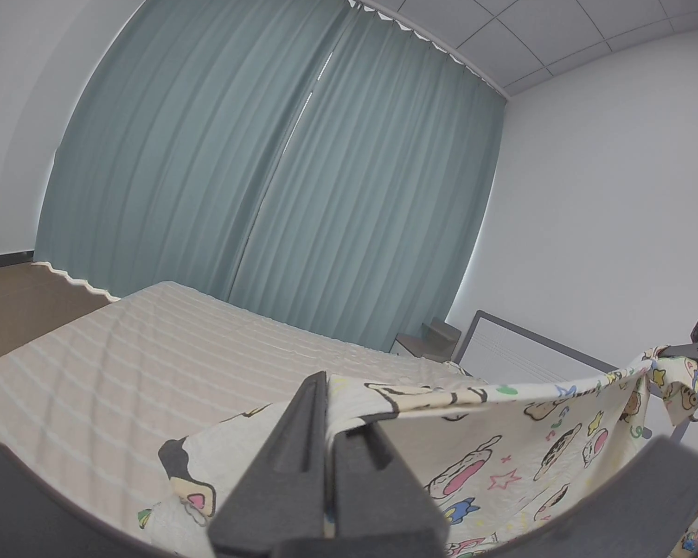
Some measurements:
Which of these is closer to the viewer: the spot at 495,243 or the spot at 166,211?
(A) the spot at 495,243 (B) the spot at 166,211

B

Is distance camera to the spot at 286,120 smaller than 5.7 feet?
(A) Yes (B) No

A

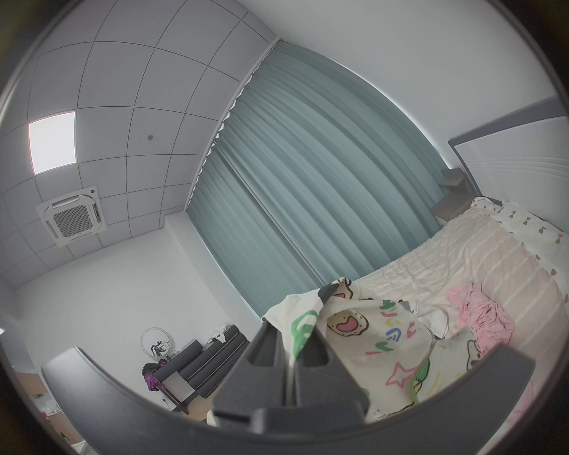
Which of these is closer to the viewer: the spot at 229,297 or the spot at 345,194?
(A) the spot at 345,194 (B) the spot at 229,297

A

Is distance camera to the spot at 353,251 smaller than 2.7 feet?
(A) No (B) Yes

A

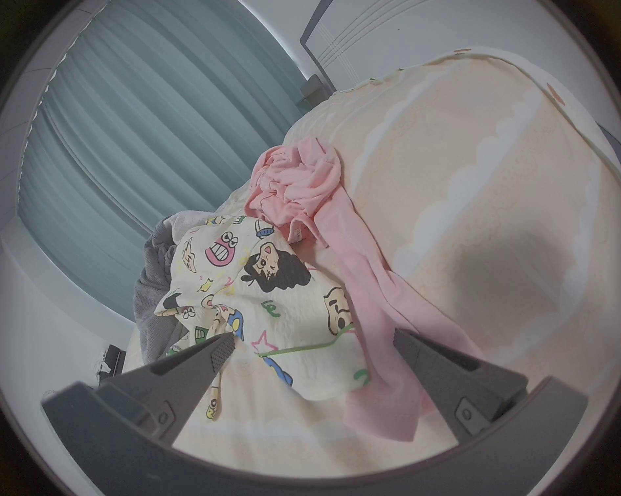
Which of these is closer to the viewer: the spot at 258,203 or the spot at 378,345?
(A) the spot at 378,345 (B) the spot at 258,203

A

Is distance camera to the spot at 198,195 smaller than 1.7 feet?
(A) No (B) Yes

A

